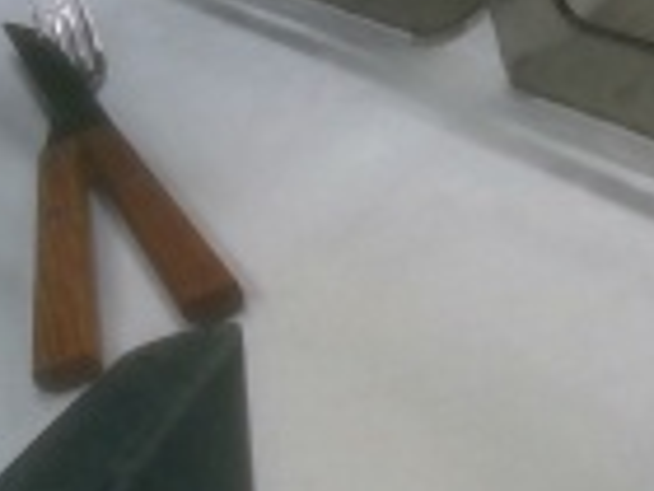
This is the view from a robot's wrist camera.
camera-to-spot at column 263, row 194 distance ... 30.3 centimeters
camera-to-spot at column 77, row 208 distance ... 30.8 centimeters
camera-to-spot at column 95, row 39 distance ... 40.5 centimeters
